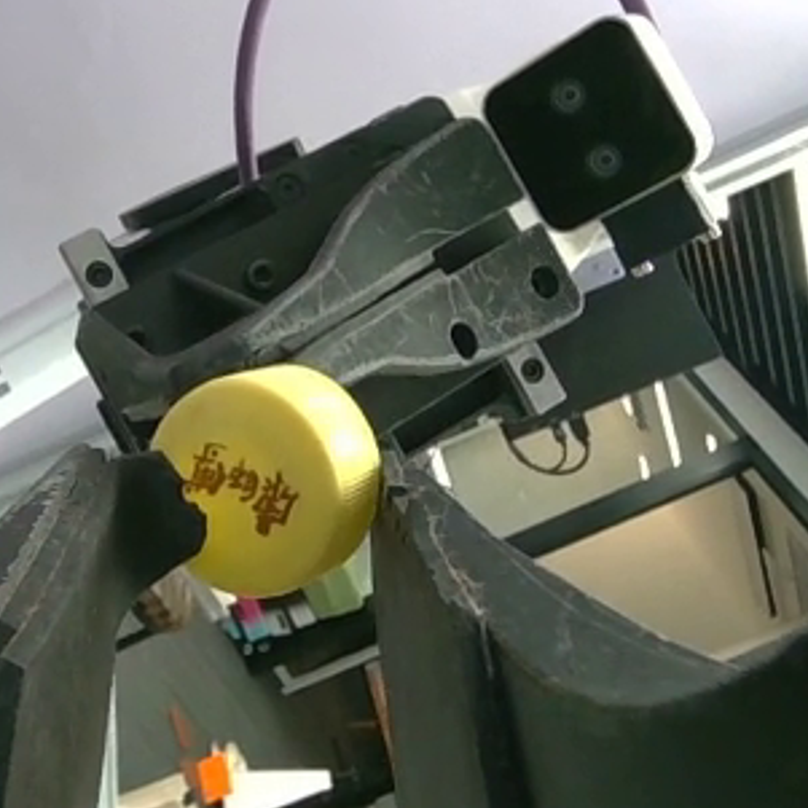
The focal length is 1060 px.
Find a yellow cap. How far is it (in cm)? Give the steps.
Position in the image: (269, 446)
Edges: (244, 374), (308, 584)
Size in the image = √((308 - 244)² + (584 - 374)²) = 220 px
Real size ≈ 2.9 cm
Distance from the camera = focal length × real size / size in the image = 1060 × 2.9 / 220 = 14.0 cm
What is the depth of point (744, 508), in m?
4.637
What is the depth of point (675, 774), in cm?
4.5
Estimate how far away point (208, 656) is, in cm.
434.2
